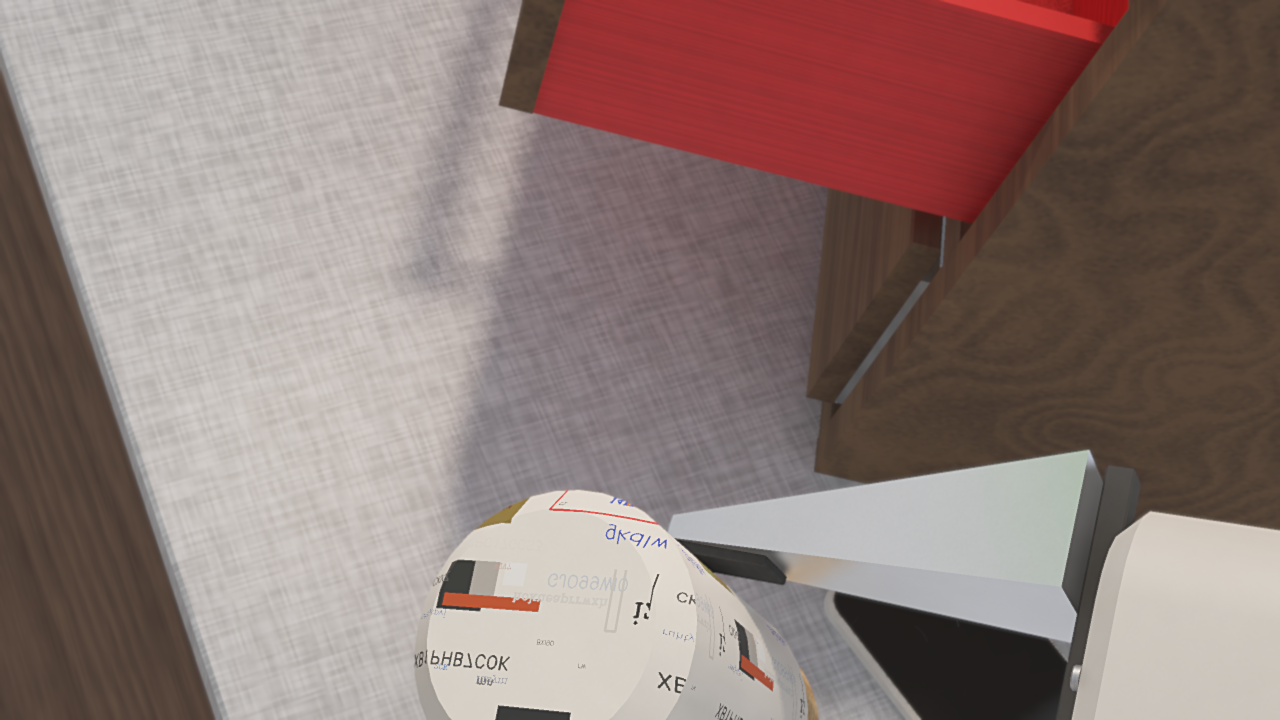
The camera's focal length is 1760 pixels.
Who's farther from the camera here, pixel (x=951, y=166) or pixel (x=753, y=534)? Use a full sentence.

When pixel (x=951, y=166) and pixel (x=753, y=534) are compared by camera distance, the farther is pixel (x=951, y=166).

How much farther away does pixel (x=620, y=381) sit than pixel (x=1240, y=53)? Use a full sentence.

The depth gap between pixel (x=1240, y=53) and the farther pixel (x=620, y=381) is 25.7 cm.

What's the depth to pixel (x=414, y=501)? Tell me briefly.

Pixel (x=414, y=501) lies at roughly 70.0 cm from the camera.

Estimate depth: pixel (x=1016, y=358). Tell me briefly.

The scene depth at pixel (x=1016, y=358) is 64.4 cm.

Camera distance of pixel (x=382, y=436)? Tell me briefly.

The distance between the lens and pixel (x=382, y=436) is 71.0 cm.

